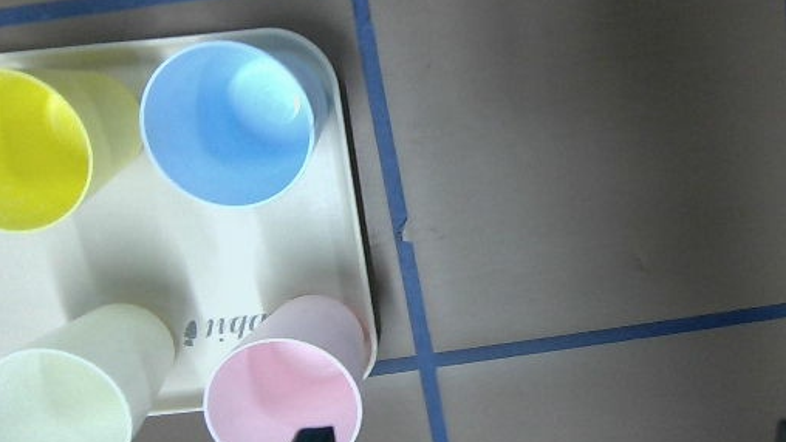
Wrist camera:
The TCP must translate sideways to align with the pale pink IKEA cup at <291, 379>, by 5 inches to the left.
The along-axis distance from the fingertips to the pale pink IKEA cup at <291, 379> works out to 11 inches.
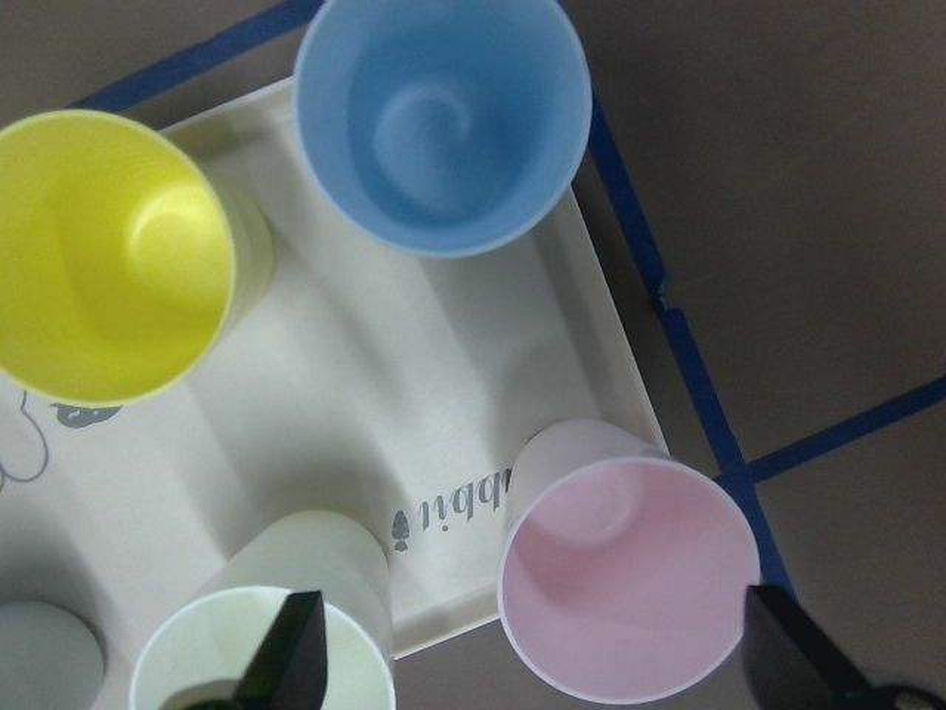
The TCP must translate sideways to align with the pale pink IKEA cup at <628, 565>, by 2 inches to the right.
The along-axis distance from the fingertips to the pale pink IKEA cup at <628, 565> works out to 4 inches.
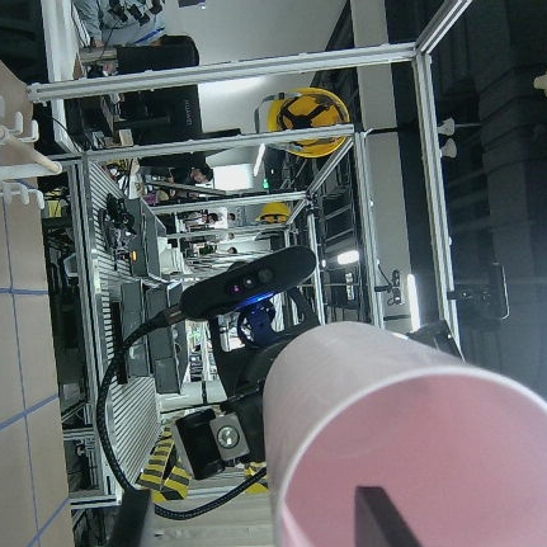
The TCP must translate sideways to align with the pale pink IKEA cup at <477, 462>, by 3 inches to the right.
The along-axis distance from the fingertips to the pale pink IKEA cup at <477, 462> works out to 2 inches.
